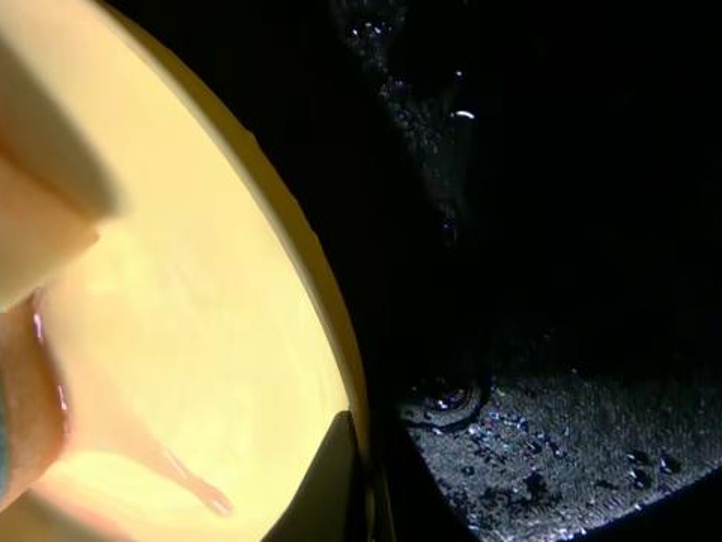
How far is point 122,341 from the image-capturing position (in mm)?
124

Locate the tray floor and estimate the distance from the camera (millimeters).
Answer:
(599, 301), 83 millimeters

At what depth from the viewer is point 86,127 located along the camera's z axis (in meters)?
0.104

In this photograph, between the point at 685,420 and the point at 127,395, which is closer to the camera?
the point at 685,420

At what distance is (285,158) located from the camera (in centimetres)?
9.3

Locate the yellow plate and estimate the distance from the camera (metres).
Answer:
(178,482), 0.138 metres

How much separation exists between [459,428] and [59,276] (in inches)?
4.11

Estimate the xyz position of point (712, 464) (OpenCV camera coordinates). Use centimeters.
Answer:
(6.3, 3.5, 8.8)

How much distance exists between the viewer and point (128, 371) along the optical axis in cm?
12.8

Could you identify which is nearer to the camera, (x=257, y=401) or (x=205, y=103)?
(x=205, y=103)

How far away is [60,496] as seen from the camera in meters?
0.154

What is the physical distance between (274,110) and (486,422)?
75 mm

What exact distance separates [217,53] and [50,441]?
4.83 inches

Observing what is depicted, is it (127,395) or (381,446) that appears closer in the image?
(381,446)

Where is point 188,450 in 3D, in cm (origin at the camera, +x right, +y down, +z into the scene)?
(-4.7, 4.9, 13.1)

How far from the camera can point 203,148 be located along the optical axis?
96mm

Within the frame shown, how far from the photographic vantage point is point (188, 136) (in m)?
0.096

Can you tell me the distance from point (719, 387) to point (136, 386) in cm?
13.0

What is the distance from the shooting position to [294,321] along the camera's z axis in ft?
0.339
